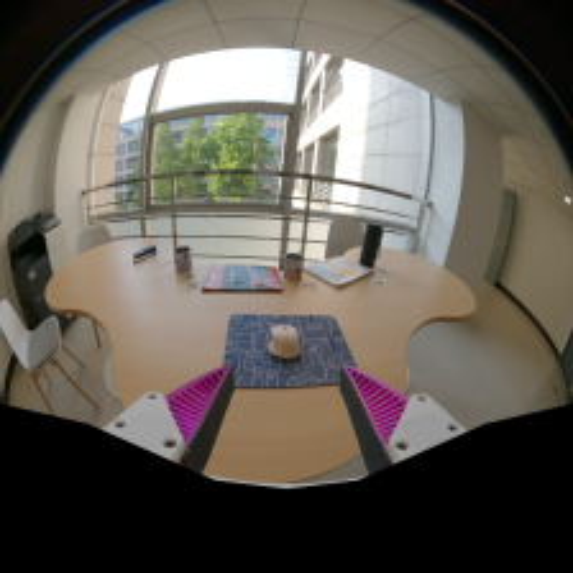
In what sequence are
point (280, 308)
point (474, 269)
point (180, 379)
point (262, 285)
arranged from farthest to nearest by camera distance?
point (474, 269), point (262, 285), point (280, 308), point (180, 379)

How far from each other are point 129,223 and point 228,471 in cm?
265.8

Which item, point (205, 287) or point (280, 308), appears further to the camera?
point (205, 287)

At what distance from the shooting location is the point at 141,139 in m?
1.536

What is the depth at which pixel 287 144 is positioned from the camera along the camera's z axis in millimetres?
1773

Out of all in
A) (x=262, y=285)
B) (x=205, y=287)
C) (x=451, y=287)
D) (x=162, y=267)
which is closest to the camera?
(x=205, y=287)

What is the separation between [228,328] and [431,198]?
2574 mm

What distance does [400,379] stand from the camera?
0.449 m

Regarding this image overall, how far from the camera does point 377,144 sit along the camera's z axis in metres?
2.992

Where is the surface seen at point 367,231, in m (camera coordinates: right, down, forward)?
(0.385, -0.261, 1.008)

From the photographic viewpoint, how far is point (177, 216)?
2034 mm

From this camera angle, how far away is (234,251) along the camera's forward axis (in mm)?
2261

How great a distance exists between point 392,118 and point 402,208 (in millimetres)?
1674

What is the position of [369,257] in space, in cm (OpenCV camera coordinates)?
(40.2, -13.9, 103.3)

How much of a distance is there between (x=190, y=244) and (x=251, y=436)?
2203mm

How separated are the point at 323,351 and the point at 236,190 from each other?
1.920 meters

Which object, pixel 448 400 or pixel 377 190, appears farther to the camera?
pixel 377 190

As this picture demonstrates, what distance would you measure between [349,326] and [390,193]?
1940 mm

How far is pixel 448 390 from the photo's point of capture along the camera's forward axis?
119.8 cm

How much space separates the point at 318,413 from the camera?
1.231 ft

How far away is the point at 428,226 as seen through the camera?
2.121 metres

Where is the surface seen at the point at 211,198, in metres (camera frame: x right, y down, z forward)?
(-0.753, -0.869, 2.018)

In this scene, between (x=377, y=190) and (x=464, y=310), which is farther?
(x=377, y=190)
